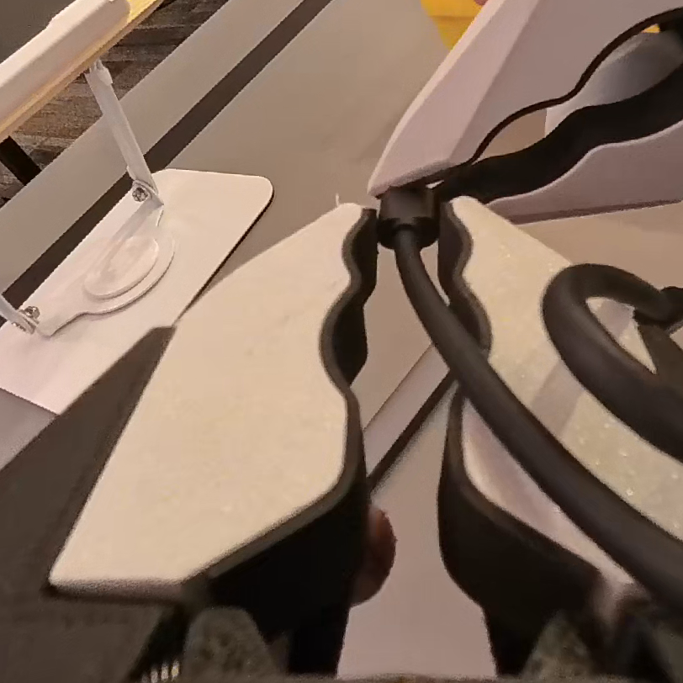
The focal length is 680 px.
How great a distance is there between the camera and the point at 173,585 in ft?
0.222

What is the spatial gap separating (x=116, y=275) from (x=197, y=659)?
0.499m

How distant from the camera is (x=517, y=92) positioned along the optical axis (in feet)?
0.405

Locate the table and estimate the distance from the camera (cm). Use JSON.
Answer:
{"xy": [324, 103], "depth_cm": 58.3}

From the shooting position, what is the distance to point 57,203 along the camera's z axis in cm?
67.0

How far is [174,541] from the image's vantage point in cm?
7.1

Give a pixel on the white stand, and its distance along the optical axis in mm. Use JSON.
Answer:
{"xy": [123, 269], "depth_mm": 531}

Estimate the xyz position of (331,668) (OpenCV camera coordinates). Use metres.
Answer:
(-0.002, 0.130, 0.296)

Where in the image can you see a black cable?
[481,383]

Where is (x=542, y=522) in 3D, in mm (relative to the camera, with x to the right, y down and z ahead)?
(21, 18, 69)

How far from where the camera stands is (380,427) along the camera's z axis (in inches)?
14.01

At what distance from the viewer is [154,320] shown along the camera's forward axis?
1.597 feet

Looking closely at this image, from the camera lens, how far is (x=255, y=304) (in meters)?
0.099

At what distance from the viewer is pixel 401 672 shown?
0.934ft
